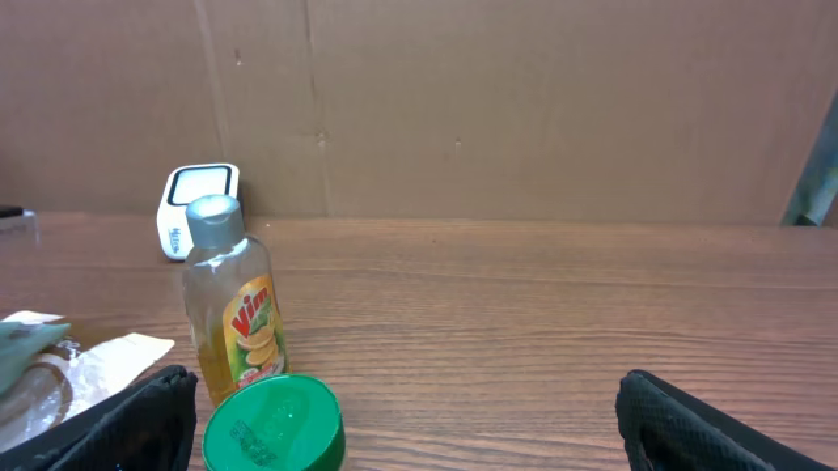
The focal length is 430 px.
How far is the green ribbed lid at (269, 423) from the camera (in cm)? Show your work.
Actual span ≈ 6.6 cm
Edges: (208, 423), (342, 423)
Span in the image = 342 - 208 = 134 px
Distance from the camera = focal length * actual span / span in the image = 430 * 6.6 / 134 = 21.2 cm
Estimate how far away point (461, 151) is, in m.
0.590
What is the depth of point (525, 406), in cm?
31.9
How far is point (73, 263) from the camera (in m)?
0.520
